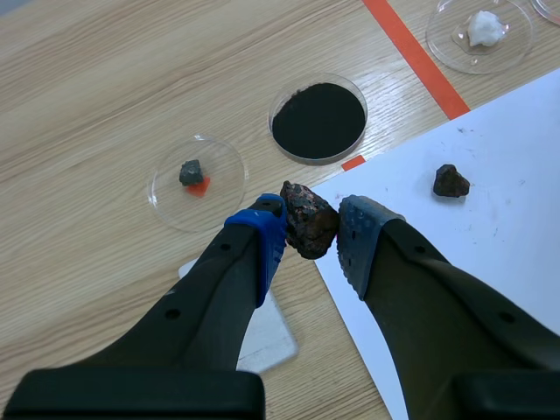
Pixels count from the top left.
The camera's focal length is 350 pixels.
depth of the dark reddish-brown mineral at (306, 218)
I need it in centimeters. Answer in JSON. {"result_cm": 14.2}
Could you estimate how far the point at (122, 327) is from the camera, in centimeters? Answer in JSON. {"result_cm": 28.5}
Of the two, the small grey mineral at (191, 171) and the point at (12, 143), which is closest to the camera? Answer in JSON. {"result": "small grey mineral at (191, 171)"}
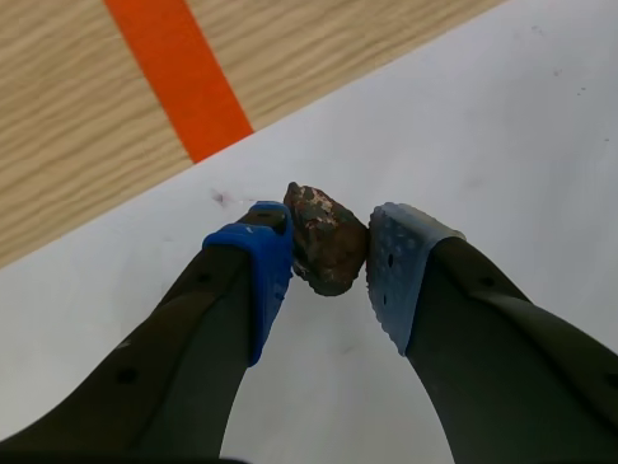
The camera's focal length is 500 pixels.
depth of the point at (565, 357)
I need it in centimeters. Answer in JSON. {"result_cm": 7.8}
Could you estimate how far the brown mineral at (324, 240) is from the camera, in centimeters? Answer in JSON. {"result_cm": 14.1}
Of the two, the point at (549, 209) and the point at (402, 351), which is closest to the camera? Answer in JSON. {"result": "point at (402, 351)"}
